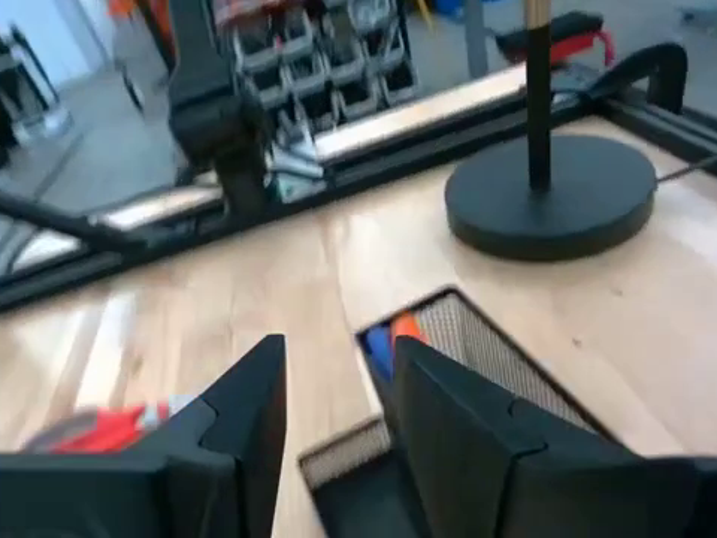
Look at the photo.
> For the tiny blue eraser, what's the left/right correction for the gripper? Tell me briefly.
About 0.027 m to the right.
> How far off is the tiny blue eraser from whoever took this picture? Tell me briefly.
Estimated at 0.208 m.
